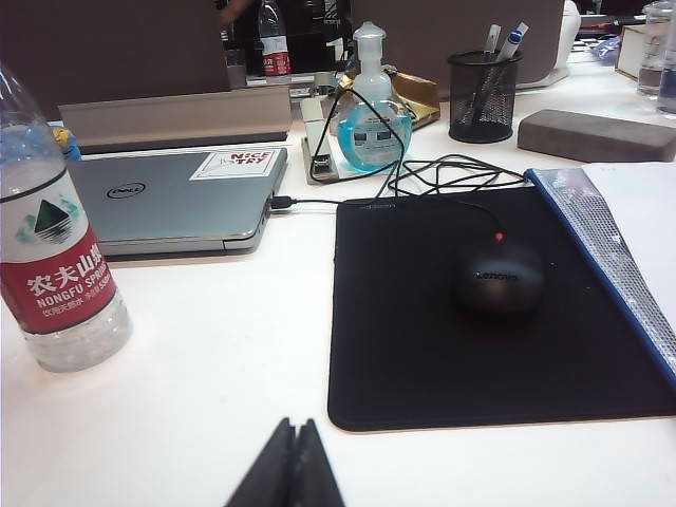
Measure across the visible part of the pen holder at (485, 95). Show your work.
Real span ≈ 7.8 cm
Opposite edges: (450, 96), (513, 98)
Span in the image = √((513 - 450)² + (98 - 96)²) = 63 px
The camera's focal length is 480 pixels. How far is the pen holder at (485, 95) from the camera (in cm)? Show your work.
Distance = focal length · real span / span in the image = 480 · 7.8 / 63 = 59.4 cm
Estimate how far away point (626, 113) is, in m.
0.669
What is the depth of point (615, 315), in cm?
31.9
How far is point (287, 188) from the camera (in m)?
0.550
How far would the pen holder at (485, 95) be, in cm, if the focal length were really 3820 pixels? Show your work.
Distance = focal length · real span / span in the image = 3820 · 7.8 / 63 = 473.0 cm
